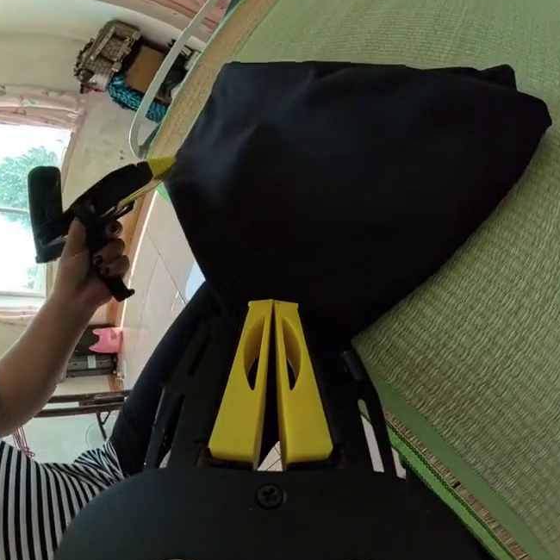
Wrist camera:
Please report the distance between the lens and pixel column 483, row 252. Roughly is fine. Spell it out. One hundred thirty millimetres.
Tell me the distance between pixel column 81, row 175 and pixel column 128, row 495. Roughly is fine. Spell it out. Three thousand three hundred seventy-eight millimetres.
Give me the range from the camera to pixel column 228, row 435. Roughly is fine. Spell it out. Fifty-eight millimetres.
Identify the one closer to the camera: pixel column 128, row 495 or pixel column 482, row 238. Pixel column 128, row 495.
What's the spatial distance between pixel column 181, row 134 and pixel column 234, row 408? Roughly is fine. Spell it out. Six hundred sixty-nine millimetres.
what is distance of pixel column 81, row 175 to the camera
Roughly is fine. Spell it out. Two thousand one hundred forty-five millimetres.
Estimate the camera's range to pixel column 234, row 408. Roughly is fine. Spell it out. Sixty-five millimetres.
